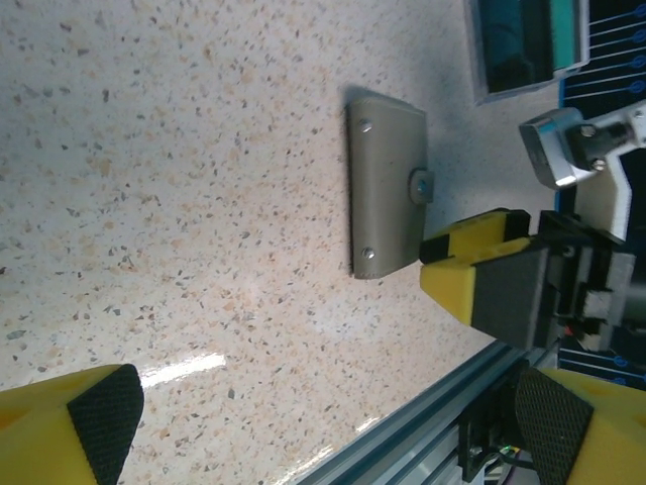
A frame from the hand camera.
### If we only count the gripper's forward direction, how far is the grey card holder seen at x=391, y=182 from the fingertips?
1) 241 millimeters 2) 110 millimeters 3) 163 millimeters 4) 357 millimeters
3

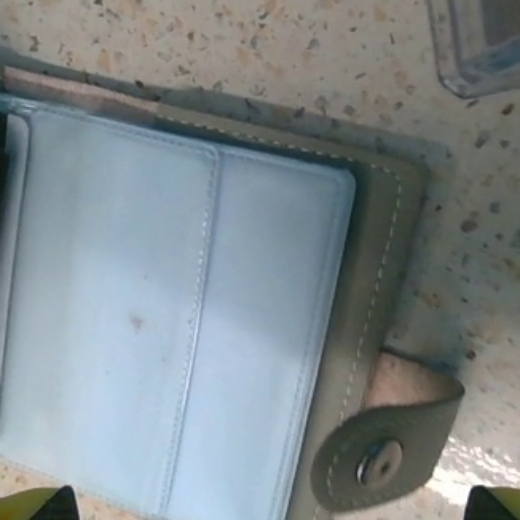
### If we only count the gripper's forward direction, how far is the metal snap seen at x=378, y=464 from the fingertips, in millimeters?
16 millimeters.

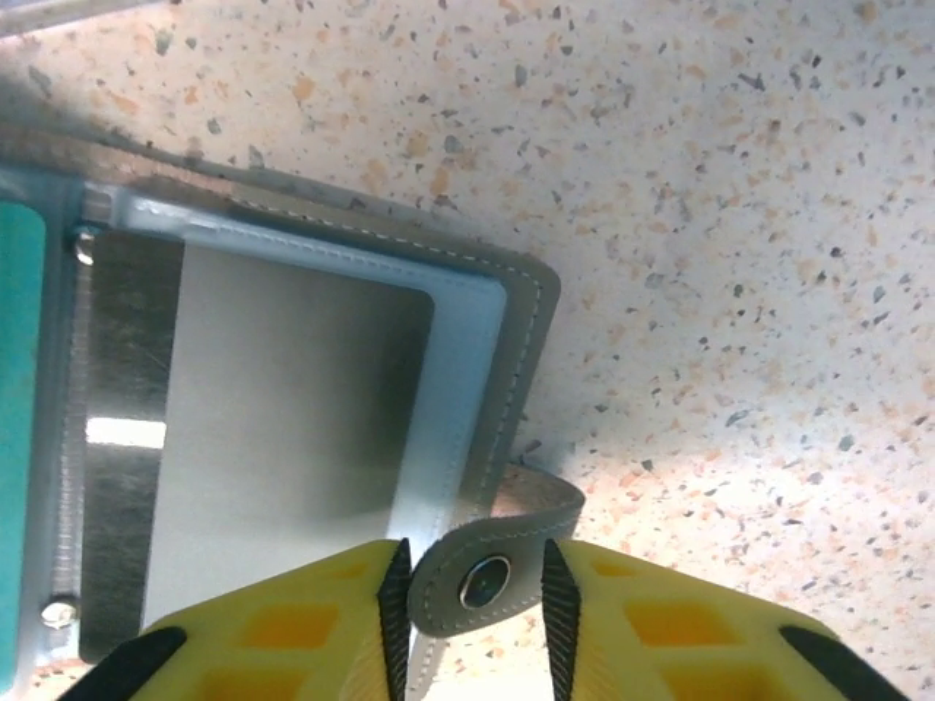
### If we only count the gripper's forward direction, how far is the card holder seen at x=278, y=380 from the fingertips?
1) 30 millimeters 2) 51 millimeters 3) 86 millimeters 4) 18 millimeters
4

